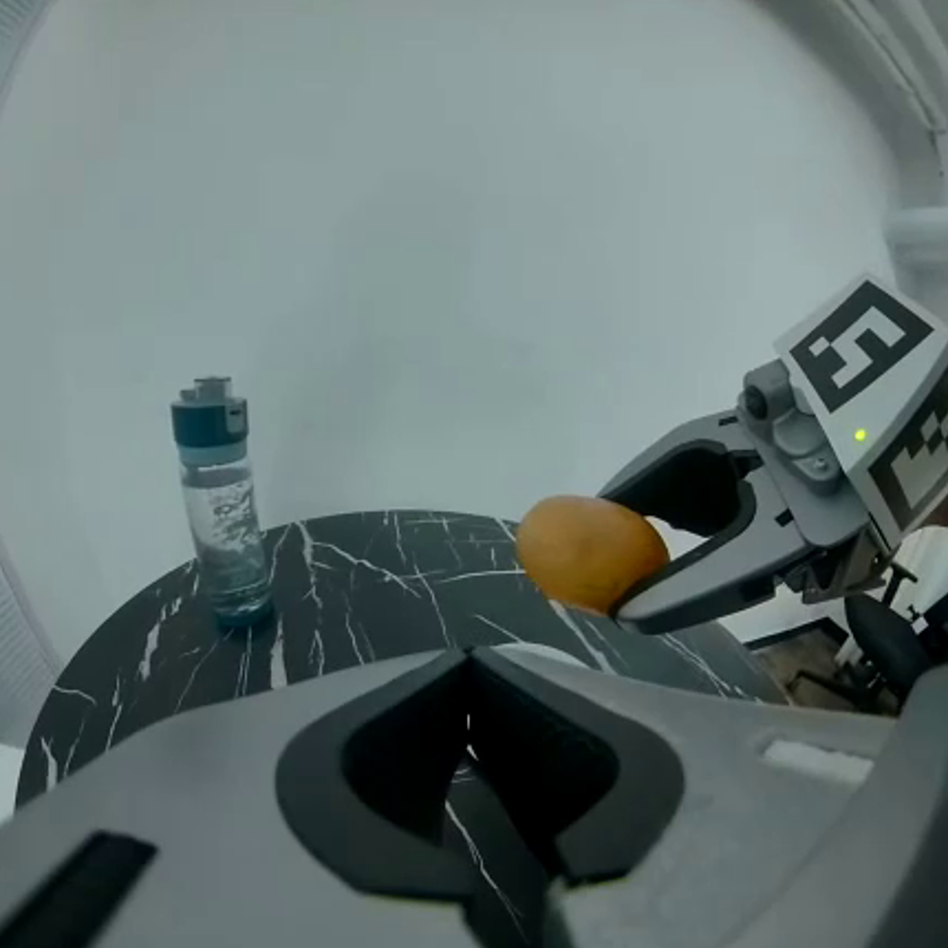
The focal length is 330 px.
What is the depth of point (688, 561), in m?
0.135
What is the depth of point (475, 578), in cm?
46.8
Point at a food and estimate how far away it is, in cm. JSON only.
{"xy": [587, 554], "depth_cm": 15.5}
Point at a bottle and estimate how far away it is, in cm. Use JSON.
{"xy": [217, 494], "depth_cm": 26.2}
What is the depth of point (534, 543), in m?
0.172
